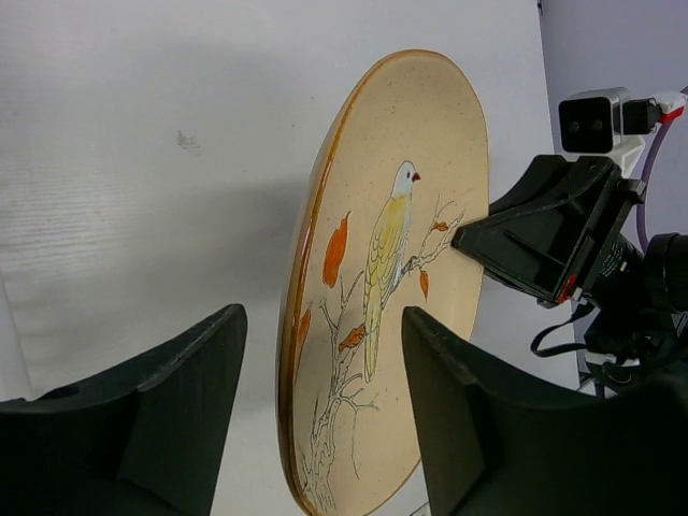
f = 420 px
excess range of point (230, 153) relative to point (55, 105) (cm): 8
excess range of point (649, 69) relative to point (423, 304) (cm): 41
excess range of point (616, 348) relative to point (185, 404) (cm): 24
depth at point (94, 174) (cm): 31
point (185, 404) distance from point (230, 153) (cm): 31
